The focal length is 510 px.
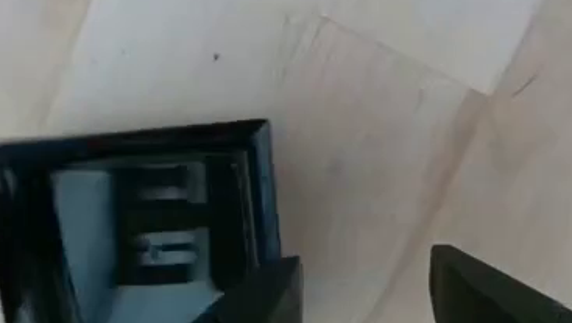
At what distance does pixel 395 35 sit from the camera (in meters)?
0.11

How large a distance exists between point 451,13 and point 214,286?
0.08m

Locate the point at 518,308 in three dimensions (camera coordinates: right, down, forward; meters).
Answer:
(0.034, 0.021, 0.071)

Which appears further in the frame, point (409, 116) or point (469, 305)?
point (409, 116)

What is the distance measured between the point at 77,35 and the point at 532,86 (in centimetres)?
9.8

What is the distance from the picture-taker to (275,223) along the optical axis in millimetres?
109

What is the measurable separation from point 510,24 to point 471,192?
0.122 feet

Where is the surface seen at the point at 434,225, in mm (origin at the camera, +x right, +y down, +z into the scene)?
(34, 14, 112)

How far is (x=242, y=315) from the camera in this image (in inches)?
2.87

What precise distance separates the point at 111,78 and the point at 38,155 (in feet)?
0.07

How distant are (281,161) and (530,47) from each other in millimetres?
59

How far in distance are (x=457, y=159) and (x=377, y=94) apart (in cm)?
2.3

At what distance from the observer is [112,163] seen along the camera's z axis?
0.348 feet

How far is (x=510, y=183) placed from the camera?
11.0 centimetres

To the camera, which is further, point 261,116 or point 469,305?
point 261,116

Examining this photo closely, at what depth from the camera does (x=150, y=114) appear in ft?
0.36

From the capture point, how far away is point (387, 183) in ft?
0.36

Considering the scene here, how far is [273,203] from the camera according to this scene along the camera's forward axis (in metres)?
0.11

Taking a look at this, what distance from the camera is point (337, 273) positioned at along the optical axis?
11.5cm

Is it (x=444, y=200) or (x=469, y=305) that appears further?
(x=444, y=200)

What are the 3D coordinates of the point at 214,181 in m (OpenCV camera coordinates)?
(-0.015, 0.004, 0.106)
